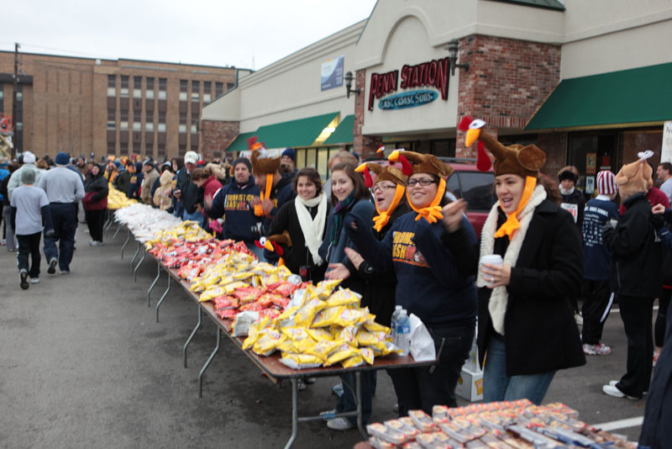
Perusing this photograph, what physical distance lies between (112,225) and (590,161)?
48.6ft

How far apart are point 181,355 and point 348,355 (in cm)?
368

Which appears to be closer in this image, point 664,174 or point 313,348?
point 313,348

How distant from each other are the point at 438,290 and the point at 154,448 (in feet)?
7.87

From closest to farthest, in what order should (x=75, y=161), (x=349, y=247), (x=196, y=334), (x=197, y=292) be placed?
(x=349, y=247) → (x=197, y=292) → (x=196, y=334) → (x=75, y=161)

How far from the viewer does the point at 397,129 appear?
17.7m

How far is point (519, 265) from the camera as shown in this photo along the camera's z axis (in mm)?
3135

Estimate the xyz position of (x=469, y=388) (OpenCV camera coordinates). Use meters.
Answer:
(1.12, 1.38, 5.14)

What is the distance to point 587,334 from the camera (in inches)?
268

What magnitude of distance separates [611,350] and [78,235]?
15.2 m

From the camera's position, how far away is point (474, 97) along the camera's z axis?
1420 cm

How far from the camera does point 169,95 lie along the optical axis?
238 feet

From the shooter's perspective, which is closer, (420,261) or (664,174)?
(420,261)

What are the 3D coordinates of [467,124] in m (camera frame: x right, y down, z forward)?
(0.71, -0.54, 3.30)

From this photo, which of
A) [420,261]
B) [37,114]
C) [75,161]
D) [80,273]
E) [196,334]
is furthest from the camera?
[37,114]

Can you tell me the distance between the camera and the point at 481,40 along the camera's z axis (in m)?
14.2

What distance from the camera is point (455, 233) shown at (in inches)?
129

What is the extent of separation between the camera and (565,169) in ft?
28.0

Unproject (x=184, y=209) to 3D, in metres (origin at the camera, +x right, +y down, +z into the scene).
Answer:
(-2.95, -0.29, 11.91)

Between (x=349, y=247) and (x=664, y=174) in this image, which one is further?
(x=664, y=174)

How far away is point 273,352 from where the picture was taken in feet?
12.7

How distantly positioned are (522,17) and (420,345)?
12701 mm

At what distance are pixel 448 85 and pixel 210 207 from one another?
8.50 metres
